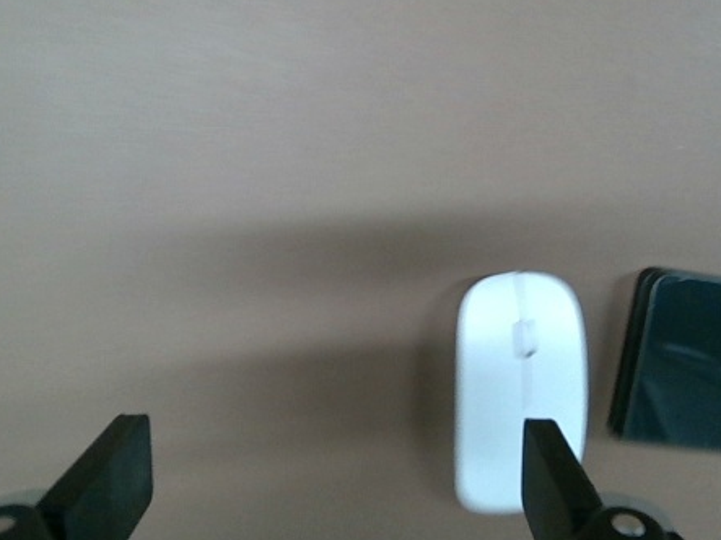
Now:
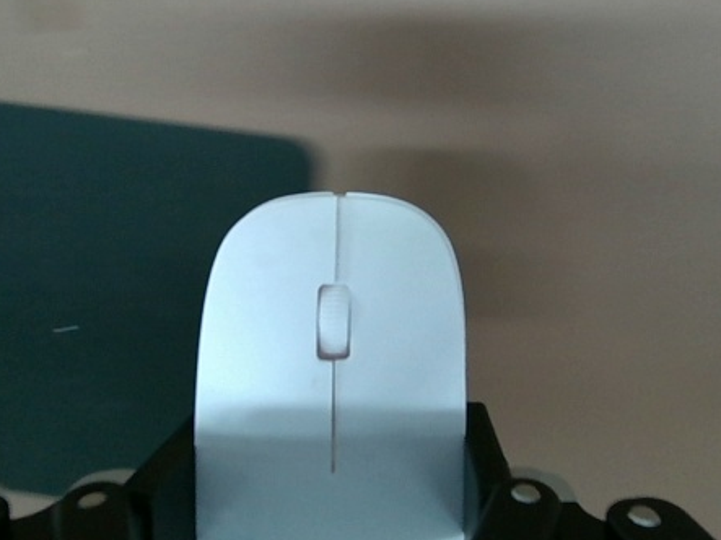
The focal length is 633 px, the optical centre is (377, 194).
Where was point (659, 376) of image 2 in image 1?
[13, 410]
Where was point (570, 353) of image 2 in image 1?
out of view
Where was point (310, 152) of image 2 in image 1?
out of view
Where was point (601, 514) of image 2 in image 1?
on the gripper
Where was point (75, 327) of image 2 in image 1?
out of view
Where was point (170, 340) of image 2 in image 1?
out of view
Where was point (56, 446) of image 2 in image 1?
out of view
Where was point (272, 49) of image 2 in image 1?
out of view
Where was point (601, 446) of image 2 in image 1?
out of view
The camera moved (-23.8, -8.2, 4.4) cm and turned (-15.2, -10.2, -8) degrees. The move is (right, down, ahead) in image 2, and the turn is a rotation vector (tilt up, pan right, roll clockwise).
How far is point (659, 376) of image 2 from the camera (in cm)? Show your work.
Match in image 1: (13, 410)
Lens distortion: small
Corrected for the turn = (13, 410) rotated by (15.2, 10.2, 8) degrees = (150, 186)
Parallax in x = 150 − 659 = -509 px
Pixels from centre = 150 − 377 = -227 px
Depth = (focal length × move right − pixels from centre × move ahead) ÷ parallax = (633 × (-23.8) − (-227) × 4.4) ÷ (-509) = (-15065.4 − (-998.8)) ÷ (-509) = -14066.6 ÷ (-509) = 27.6 cm
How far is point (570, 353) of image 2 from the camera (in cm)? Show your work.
Match in image 1: out of view, so can't triangulate
Depth ≈ 27.3 cm
